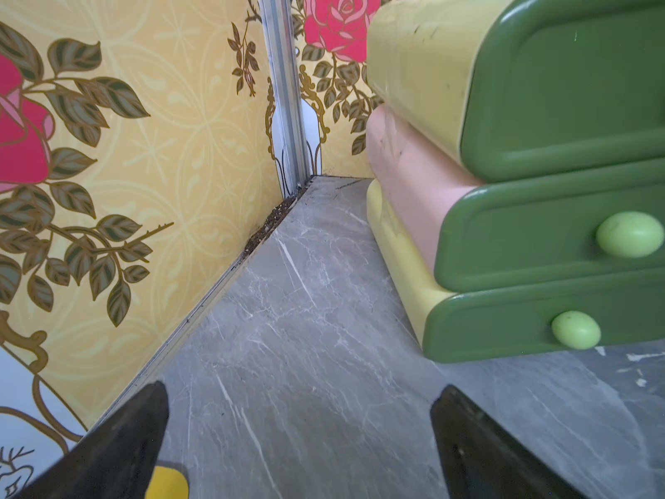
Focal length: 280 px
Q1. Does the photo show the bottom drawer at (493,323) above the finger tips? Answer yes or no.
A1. yes

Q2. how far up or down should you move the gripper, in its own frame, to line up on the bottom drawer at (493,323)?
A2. down: 4.9 cm

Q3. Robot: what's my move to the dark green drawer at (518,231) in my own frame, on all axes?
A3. right: 12.6 cm / up: 2.2 cm / forward: 8.0 cm

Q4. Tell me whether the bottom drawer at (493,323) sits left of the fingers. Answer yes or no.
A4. no

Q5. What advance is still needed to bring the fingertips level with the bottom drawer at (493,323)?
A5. 9.0 cm

